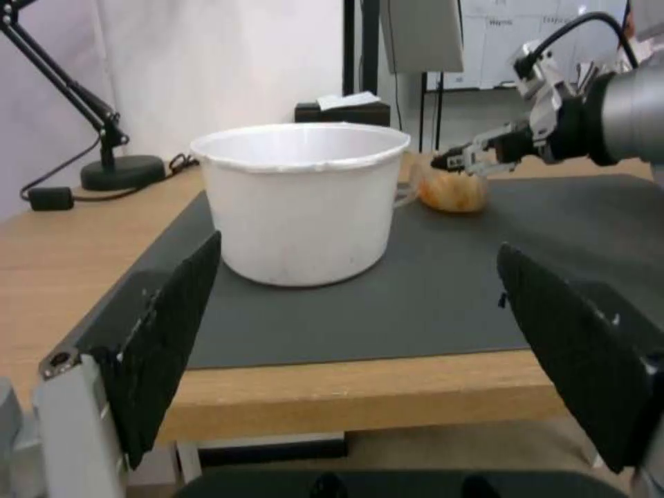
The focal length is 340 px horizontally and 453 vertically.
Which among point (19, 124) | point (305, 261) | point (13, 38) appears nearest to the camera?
point (305, 261)

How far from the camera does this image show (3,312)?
29.5 cm

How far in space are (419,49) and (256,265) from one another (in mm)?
1801

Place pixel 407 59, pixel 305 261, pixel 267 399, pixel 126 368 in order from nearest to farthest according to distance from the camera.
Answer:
pixel 126 368 < pixel 267 399 < pixel 305 261 < pixel 407 59

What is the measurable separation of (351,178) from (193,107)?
645 mm

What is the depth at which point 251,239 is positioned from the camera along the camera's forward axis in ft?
0.980

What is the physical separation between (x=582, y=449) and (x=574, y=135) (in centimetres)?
119.2

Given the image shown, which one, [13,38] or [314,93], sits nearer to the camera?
[13,38]

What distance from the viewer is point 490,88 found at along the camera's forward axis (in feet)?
8.990

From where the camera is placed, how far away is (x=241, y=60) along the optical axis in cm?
76.7

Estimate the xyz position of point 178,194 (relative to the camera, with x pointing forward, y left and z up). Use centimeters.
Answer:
(57.6, 26.6, 7.4)

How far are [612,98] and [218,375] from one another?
395mm

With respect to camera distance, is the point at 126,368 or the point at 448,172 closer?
the point at 126,368

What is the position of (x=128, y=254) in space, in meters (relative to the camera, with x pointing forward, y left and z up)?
(0.390, 0.238, -0.002)

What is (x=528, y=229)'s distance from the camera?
0.408m

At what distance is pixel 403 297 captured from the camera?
1.000ft

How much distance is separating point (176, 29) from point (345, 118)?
1.365 feet

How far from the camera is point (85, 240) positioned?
425 millimetres

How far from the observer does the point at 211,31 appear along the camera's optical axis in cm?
74.8

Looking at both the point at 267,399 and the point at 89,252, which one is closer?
the point at 267,399

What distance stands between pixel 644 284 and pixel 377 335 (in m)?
0.248

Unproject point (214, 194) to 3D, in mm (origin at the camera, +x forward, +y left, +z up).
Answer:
(307, 107, 39)

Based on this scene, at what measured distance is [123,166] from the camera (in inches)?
25.07
